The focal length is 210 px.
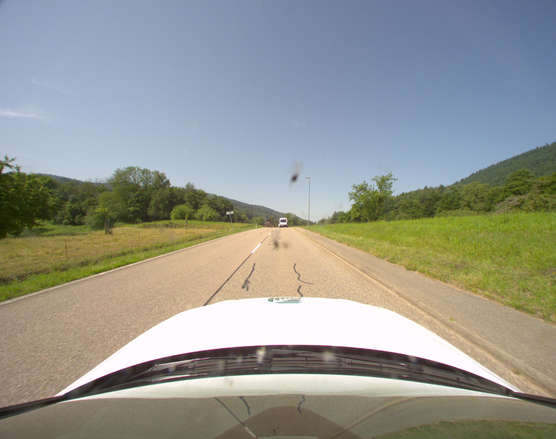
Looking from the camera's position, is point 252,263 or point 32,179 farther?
point 32,179

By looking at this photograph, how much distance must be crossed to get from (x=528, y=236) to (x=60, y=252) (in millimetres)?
15454

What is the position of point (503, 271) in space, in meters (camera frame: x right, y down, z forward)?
(4.58, 1.08, 4.30)

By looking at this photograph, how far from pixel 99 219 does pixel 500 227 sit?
104 meters

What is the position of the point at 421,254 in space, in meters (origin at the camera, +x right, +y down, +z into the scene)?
(4.42, 1.14, 6.60)

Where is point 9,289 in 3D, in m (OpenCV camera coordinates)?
(-5.80, 1.49, 4.44)

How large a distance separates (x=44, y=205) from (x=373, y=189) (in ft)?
112

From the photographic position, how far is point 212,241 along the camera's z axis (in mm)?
14713

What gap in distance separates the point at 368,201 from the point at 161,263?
87.3 feet

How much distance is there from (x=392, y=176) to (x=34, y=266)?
31.2 metres

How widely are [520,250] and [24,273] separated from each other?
43.5 ft

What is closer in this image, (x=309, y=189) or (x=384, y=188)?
(x=384, y=188)

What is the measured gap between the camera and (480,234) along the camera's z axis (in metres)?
6.27

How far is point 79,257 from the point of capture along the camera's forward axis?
8.26 m

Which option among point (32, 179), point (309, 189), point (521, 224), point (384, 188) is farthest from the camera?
point (309, 189)

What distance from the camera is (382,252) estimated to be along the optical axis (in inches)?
323

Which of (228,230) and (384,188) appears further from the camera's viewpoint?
(228,230)

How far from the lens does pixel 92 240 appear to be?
483 inches

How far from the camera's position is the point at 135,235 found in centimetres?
1650

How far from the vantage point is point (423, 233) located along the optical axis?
28.8 feet

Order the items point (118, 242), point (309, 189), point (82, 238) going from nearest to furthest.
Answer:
point (118, 242), point (82, 238), point (309, 189)

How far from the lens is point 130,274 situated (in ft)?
19.1

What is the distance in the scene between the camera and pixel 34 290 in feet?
15.1
